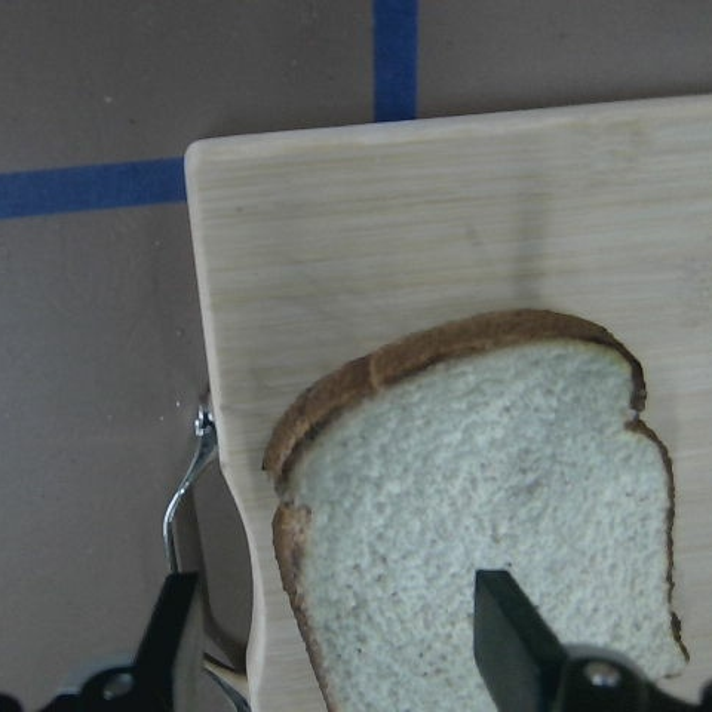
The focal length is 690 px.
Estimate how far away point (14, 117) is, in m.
0.147
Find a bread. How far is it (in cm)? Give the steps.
Pixel: (484, 444)
Edges: (276, 552), (670, 476)
Size in pixels = √((670 − 276)² + (552 − 476)²) = 401 px
Actual size ≈ 10.2 cm
Depth = focal length × actual size / size in pixels = 690 × 10.2 / 401 = 17.6 cm
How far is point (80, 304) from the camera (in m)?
0.166
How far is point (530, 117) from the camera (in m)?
0.150
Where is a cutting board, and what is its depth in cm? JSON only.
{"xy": [343, 241], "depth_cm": 15.3}
